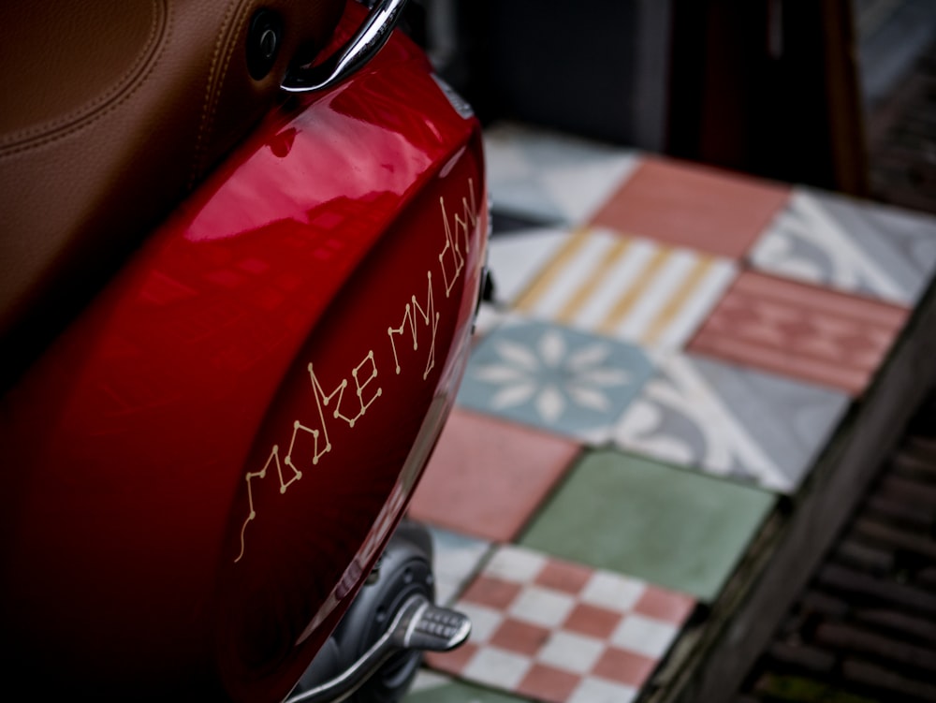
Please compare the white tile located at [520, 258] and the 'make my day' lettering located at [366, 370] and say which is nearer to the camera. 'make my day' lettering
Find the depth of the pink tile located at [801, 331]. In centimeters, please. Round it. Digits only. 245
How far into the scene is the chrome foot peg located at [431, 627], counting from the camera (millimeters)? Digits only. 1751
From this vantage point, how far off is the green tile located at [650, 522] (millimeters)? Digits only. 2169
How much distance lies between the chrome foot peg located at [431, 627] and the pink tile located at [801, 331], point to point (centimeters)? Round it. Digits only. 83
